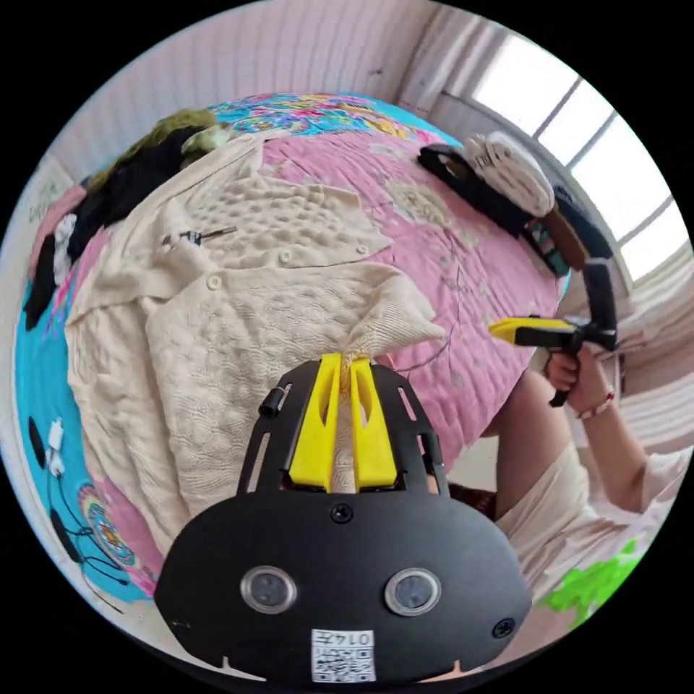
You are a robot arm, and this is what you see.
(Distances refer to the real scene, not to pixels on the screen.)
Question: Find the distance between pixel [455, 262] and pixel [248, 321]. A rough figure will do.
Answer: 37 centimeters

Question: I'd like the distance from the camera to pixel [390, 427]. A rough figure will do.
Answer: 8 centimeters

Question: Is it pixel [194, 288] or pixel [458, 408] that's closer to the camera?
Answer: pixel [194, 288]

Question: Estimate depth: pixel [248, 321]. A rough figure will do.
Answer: 20 centimeters

